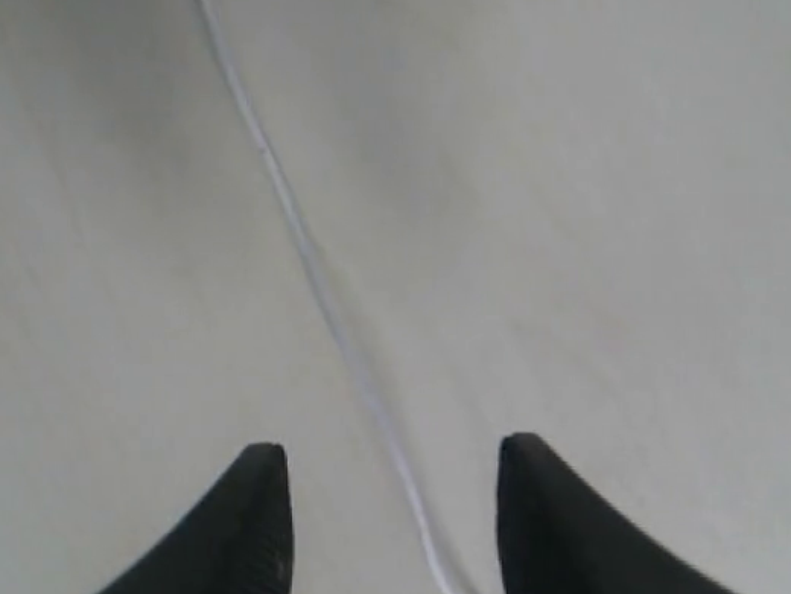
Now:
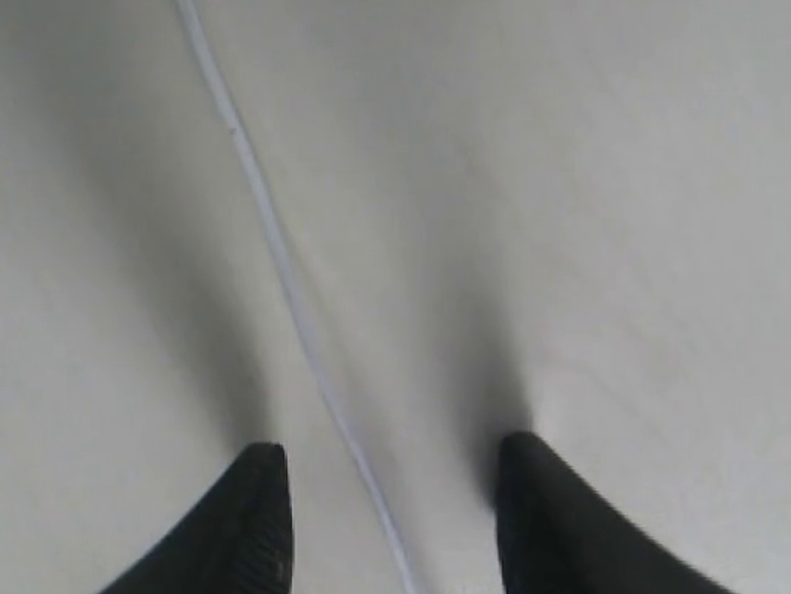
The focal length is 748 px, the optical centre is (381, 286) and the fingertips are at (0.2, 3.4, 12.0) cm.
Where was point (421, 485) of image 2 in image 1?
[428, 435]
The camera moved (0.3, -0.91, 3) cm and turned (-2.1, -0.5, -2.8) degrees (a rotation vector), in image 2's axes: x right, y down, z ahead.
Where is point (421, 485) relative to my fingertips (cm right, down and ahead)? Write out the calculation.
Match in image 1: (428, 435)
Lens distortion: small
Without the rotation = (428, 435) rotated by (2.1, 0.5, 2.8) degrees = (428, 409)
Parallax in y = 409 − 485 = -76 px
Pixels from centre = 409 − 286 = 123 px
Depth = (focal length × move down − pixels from centre × move ahead) ÷ parallax = (748 × (-0.91) − 123 × 3) ÷ (-76) = (-680.68 − 369) ÷ (-76) = -1049.68 ÷ (-76) = 13.8 cm
Right of the camera = (x − centre x) × depth ÷ focal length = (421 − 381) × 13.8 ÷ 748 = 0.7 cm
Down from the camera = (y − centre y) × depth ÷ focal length = (485 − 286) × 13.8 ÷ 748 = 3.7 cm
Offset = (right, down, depth) − fingertips = (0.7, 3.7, 13.8) − (0.2, 3.4, 12.0) = (0.5, 0.3, 1.8) cm
Between the fingers? no
